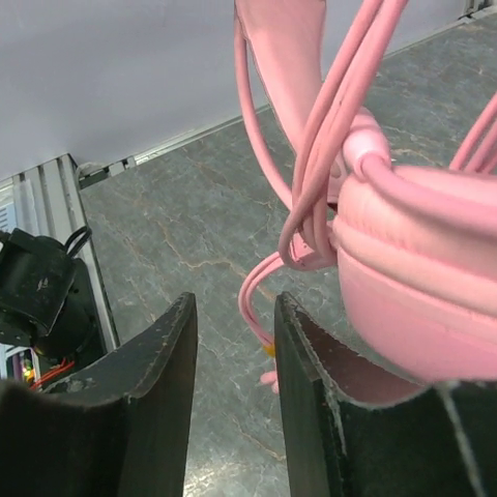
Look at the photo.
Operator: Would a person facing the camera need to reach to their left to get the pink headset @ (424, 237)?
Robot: Yes
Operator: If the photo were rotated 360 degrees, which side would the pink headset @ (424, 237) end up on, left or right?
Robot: Right
